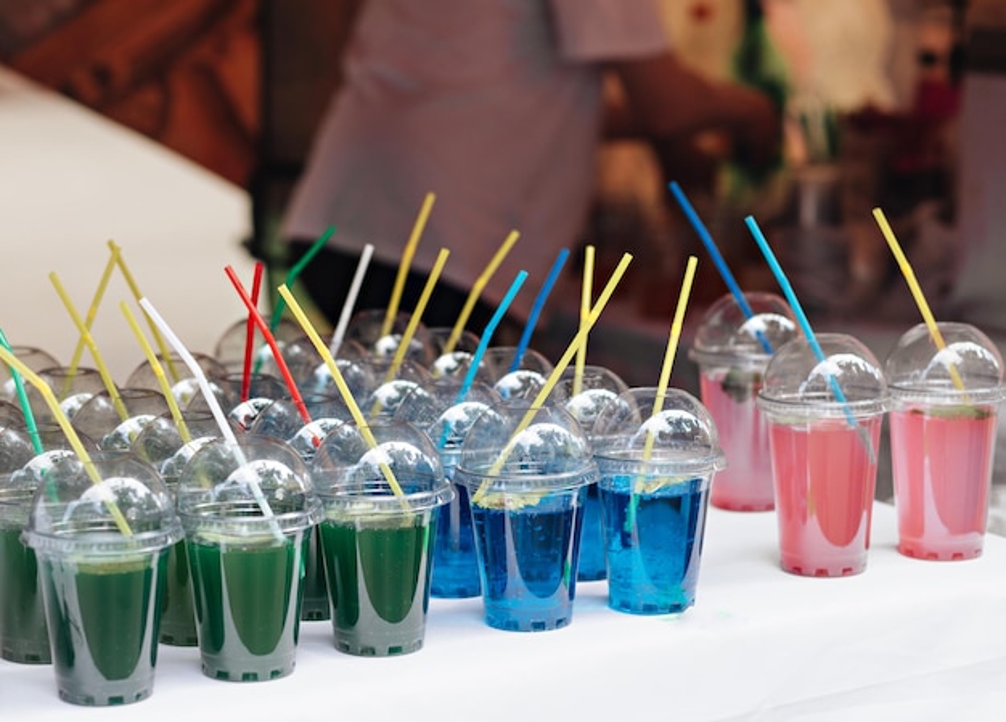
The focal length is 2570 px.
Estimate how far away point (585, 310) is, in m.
2.05
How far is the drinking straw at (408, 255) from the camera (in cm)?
238.8
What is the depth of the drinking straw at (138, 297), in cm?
220.7
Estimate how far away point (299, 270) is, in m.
2.32
